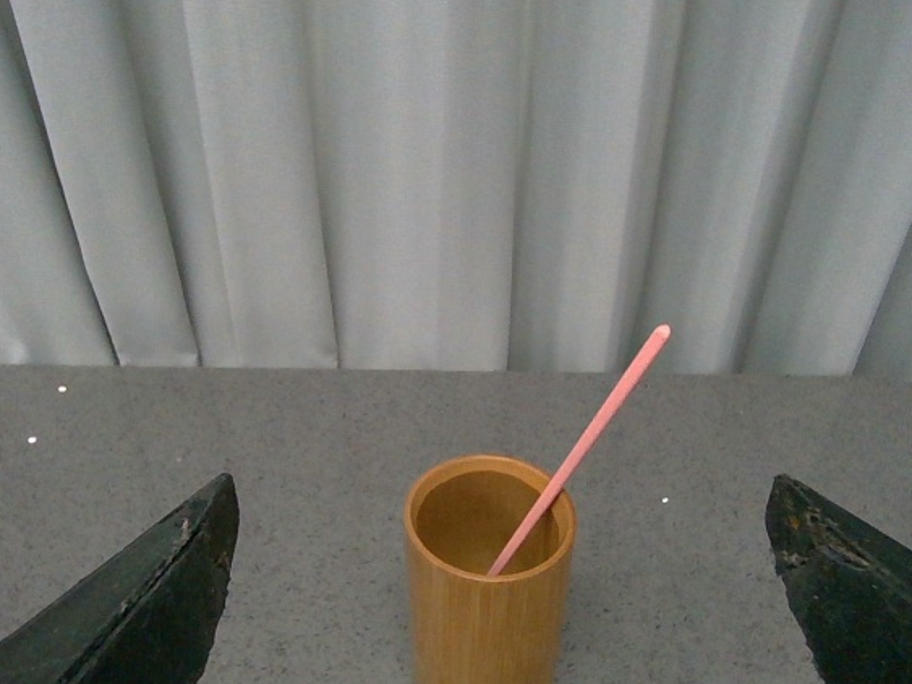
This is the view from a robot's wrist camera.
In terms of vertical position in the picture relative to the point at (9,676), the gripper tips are further up.
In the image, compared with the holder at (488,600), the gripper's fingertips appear higher.
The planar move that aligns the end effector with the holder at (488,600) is 1.5 cm to the right and 17.0 cm down.
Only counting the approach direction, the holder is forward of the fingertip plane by 11.5 cm.
